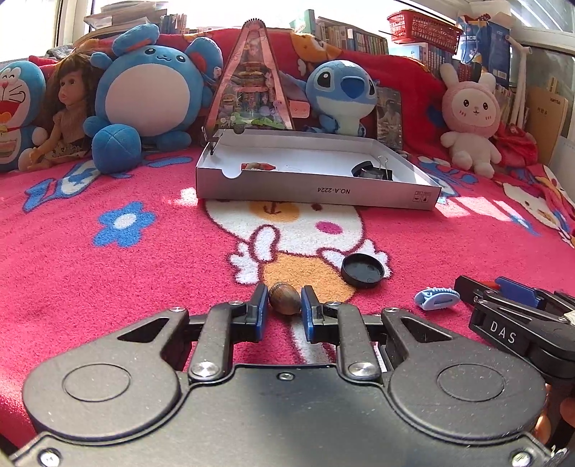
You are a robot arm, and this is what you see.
Operator: Tell me how wide the black cap seen at 363,274 is.
Robot: 34mm
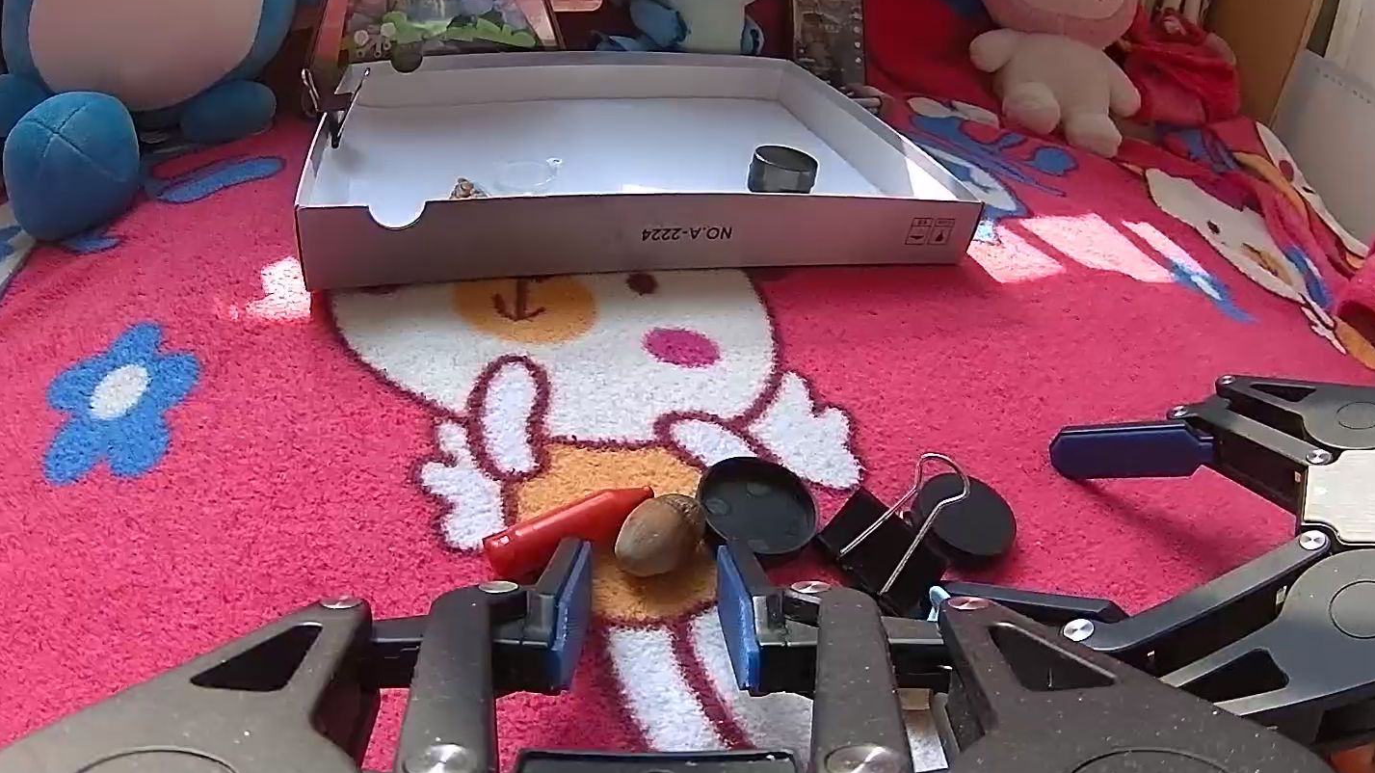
Operator: Tell me how wide the acorn seen at 660,533 is.
Robot: 18mm
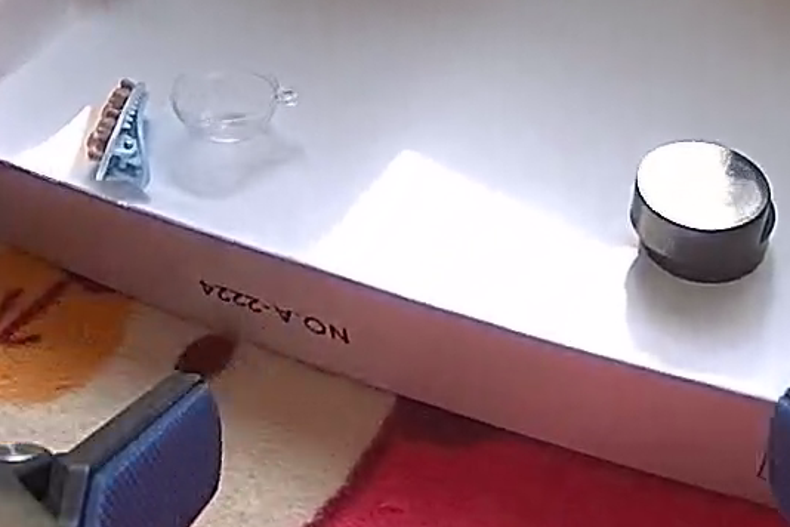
Operator: Tell me how wide the round black puck seen at 704,207 is.
Robot: 35mm
